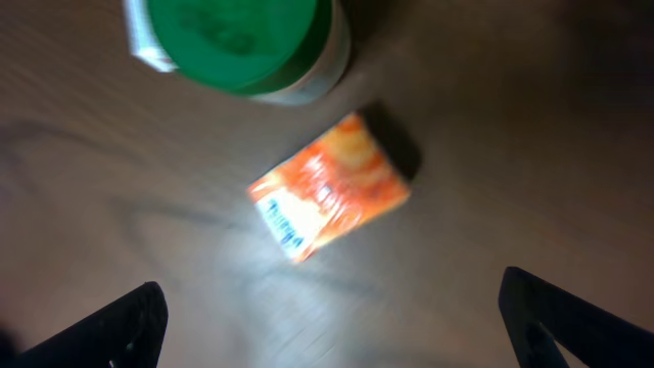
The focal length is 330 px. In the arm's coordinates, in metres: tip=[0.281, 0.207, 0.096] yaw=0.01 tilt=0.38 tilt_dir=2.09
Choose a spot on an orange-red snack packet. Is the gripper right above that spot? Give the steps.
Orange-red snack packet: at (337, 185)
Spot straight below the gripper: (358, 223)
Error right in the image ≈ -0.008 m
Error up in the image ≈ 0.026 m
Image right, in the arm's axes = (cos(yaw), sin(yaw)) = (cos(0.01), sin(0.01)) = (1.000, 0.010)
Image up, in the arm's axes = (-sin(yaw), cos(yaw)) = (-0.010, 1.000)
Move = error right · image right + error up · image up = -0.008 · (1.000, 0.010) + 0.026 · (-0.010, 1.000) = (-0.008, 0.026) m
Target = tip + move = (0.281, 0.207) + (-0.008, 0.026) = (0.273, 0.233) m
Distance to move = √((-0.008)² + 0.026²) = 0.027 m
Lined up (within 0.02 m)? 0.027 ≥ 0.02, so no
